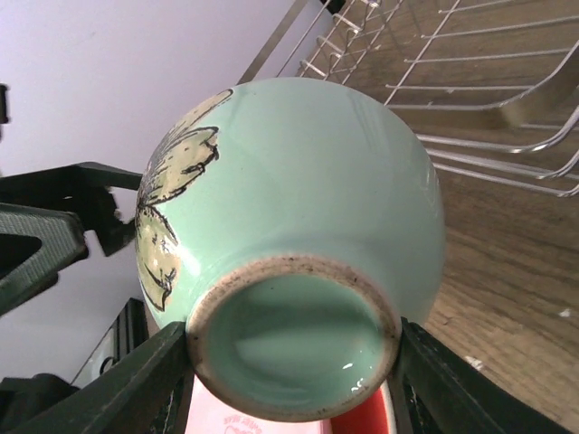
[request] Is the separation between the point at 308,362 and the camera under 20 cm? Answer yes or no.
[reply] Yes
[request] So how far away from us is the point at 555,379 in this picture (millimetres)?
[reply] ~171 mm
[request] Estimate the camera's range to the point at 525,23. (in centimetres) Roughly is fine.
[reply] ~30 cm
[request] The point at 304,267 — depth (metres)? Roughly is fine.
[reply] ~0.08 m
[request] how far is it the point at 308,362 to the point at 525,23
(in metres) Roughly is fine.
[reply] ~0.36 m
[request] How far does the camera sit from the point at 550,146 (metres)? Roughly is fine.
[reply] ~0.22 m
